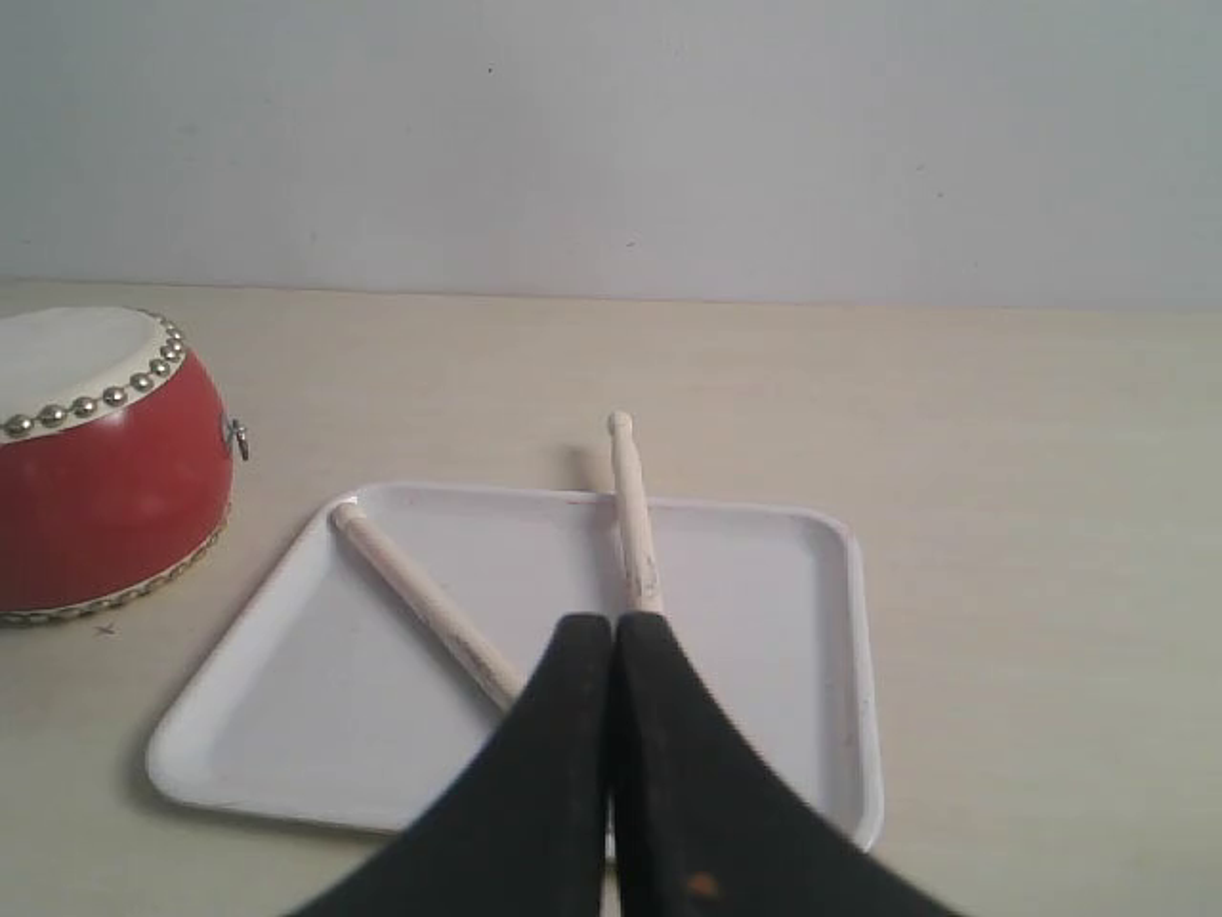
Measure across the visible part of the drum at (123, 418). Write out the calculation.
Physical span ≈ 12.5 cm
Opposite edges: (123, 308), (123, 602)
Span in pixels = 602 - 308 = 294 px
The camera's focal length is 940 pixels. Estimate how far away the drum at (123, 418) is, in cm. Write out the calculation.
Distance = focal length * physical span / span in pixels = 940 * 12.5 / 294 = 40.0 cm
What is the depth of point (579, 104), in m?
0.612
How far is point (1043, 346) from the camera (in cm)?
58.7
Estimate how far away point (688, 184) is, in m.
0.633
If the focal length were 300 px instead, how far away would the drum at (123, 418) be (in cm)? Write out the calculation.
Distance = focal length * physical span / span in pixels = 300 * 12.5 / 294 = 12.8 cm
